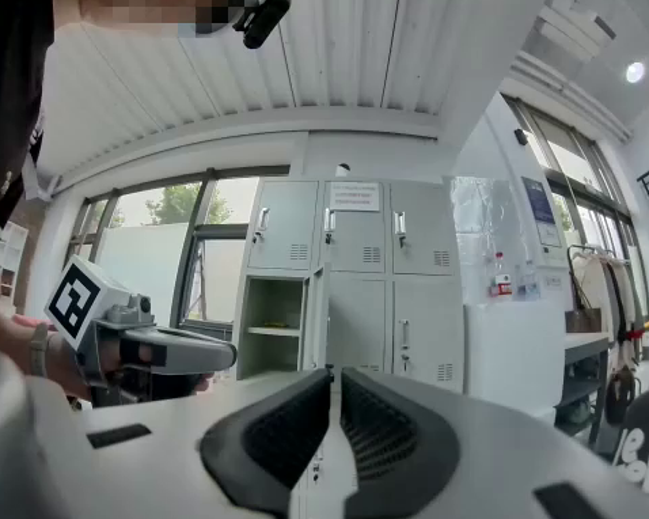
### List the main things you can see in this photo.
There are grey lockers, windows, bottles, a bag, hanging clothes, gripper devices and a person's arm.

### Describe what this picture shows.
A wide-angle view from a gripper shows a bright room with a bank of grey lockers, one of them open, beside large windows, with a person's hand at another gripper device on the left.

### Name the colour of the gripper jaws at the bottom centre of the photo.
Black

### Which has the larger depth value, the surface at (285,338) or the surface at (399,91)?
The surface at (399,91)

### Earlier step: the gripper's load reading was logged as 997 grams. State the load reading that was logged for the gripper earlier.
The logged load reading was 997 grams.

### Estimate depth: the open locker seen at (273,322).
1.11 m

